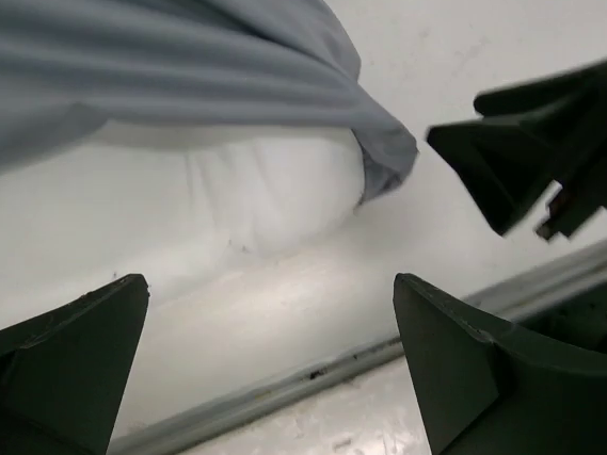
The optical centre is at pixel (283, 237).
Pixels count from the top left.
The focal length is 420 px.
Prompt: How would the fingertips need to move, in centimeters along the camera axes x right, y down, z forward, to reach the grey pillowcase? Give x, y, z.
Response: (-8.1, -13.2, 12.8)

